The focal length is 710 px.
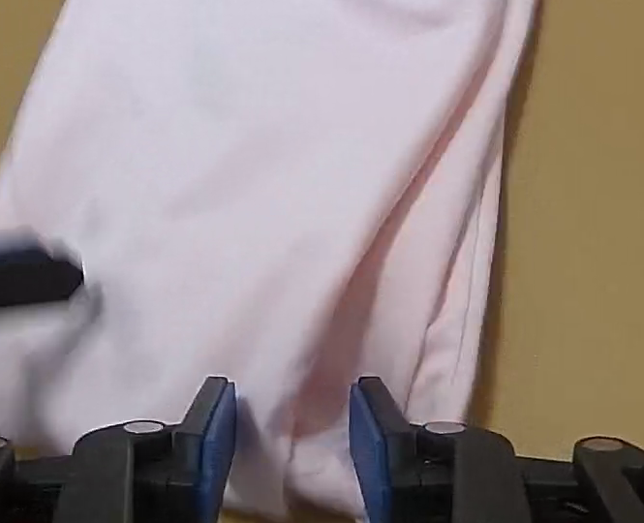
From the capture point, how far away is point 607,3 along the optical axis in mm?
216

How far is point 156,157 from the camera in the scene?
0.241 meters

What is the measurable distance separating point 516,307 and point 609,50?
9.0 centimetres

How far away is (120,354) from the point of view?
19.5 centimetres

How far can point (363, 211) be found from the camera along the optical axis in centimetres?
17.7

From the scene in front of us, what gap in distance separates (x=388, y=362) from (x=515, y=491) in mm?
86

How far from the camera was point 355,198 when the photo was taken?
0.596 ft

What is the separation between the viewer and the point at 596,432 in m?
0.165

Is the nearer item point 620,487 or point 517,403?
point 620,487

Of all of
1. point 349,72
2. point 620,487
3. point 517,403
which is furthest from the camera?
point 349,72

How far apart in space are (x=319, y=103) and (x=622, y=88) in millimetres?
93

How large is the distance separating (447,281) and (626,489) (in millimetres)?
103

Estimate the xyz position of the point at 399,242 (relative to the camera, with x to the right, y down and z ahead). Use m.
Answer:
(0.019, -0.005, 0.180)

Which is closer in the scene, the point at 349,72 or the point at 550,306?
the point at 550,306

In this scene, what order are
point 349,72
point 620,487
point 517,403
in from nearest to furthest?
point 620,487 < point 517,403 < point 349,72

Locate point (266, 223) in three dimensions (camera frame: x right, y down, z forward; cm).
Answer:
(-1.5, -1.0, 18.9)

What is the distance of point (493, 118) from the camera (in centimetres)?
20.2

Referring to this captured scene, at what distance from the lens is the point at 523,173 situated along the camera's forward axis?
20.5cm

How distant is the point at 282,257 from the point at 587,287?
0.264ft

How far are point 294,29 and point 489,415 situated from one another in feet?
0.487

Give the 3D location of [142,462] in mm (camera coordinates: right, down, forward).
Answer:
(-24, 28, 95)

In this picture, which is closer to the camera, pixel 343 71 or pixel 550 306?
pixel 550 306

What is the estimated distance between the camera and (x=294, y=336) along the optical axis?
0.539ft
